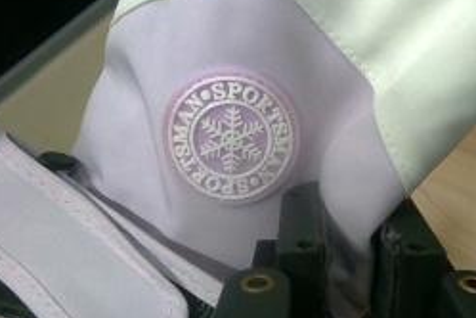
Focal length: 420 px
In reality, the snowflake badge is 2.9 cm wide.
Measured in 3D, the distance from the glove at (289, 79) to the snowflake badge at (230, 133) is 1.7 cm.
